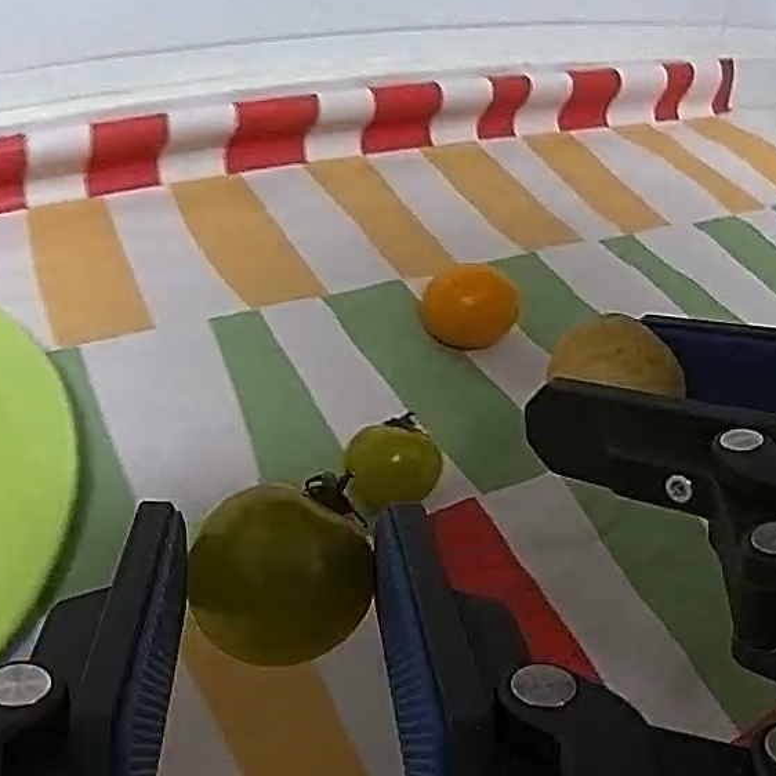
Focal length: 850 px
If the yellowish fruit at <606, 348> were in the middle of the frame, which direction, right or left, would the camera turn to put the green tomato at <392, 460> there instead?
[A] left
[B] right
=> [A]
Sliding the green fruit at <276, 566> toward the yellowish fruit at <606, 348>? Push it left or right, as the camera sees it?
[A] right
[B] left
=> [A]
